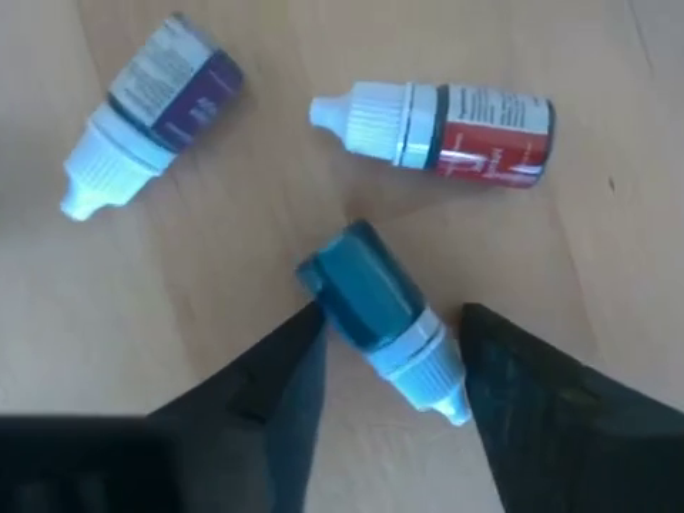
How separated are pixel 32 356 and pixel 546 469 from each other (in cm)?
11.6

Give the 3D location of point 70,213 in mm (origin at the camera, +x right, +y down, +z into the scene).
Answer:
(-59, -9, 100)

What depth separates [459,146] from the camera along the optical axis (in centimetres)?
8.9

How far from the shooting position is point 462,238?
0.106 m

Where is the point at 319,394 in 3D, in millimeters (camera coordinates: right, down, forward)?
(-5, 29, 96)

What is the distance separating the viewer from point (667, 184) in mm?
102

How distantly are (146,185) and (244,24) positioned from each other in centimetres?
4.4

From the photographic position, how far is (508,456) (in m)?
0.082

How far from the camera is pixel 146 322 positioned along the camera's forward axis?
0.111 meters

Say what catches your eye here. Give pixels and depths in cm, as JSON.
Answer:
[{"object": "purple-labelled bottle", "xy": [158, 100], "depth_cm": 9.1}, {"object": "small teal bottle", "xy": [372, 305], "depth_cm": 9.2}, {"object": "white cap", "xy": [429, 374], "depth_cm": 9.5}]

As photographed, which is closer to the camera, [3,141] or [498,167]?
[498,167]

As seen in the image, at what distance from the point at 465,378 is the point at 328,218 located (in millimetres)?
47

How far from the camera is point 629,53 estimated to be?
0.101 m

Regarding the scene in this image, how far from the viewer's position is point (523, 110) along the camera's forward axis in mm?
87

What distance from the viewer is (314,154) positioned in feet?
0.350

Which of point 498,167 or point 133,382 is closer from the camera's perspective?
point 498,167

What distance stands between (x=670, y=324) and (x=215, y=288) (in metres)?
0.105
